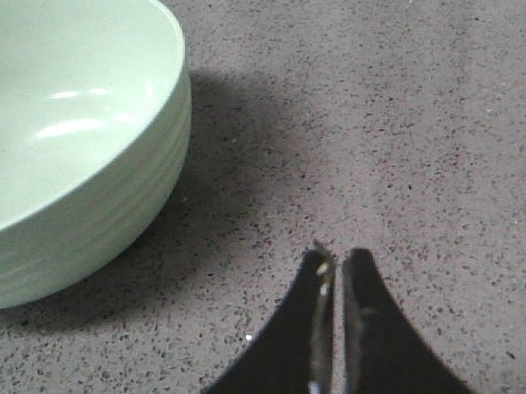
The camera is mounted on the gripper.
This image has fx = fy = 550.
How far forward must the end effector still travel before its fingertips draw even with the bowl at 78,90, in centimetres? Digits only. 24.8
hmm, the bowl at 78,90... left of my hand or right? left
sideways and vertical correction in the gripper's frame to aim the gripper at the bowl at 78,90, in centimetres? left 16.0, down 2.6
